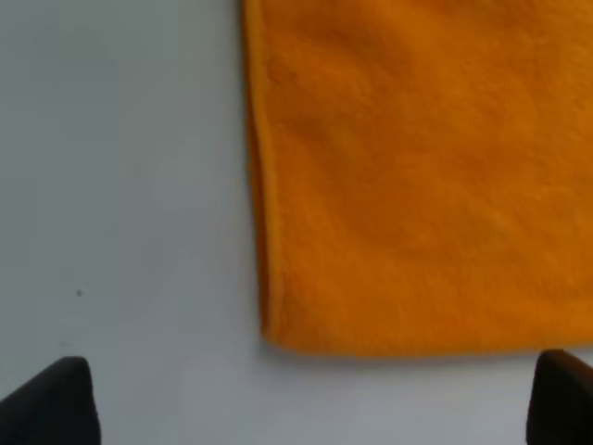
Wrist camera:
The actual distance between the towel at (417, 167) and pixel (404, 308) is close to 5.9 centimeters.
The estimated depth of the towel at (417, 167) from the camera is 23.3 centimeters.
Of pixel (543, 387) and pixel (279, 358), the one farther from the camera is pixel (279, 358).
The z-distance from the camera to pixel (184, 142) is 22.0 centimeters.
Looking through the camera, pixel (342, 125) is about 22.8 centimeters away.
